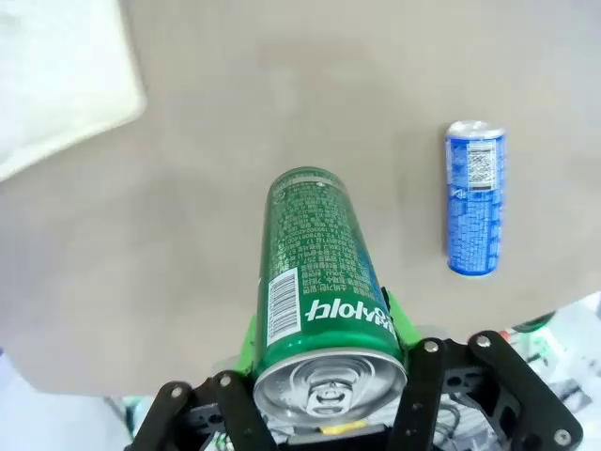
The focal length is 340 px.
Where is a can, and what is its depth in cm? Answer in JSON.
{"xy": [329, 354], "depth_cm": 9.2}
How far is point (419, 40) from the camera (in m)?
0.239
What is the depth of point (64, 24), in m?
0.209
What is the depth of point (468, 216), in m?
0.265
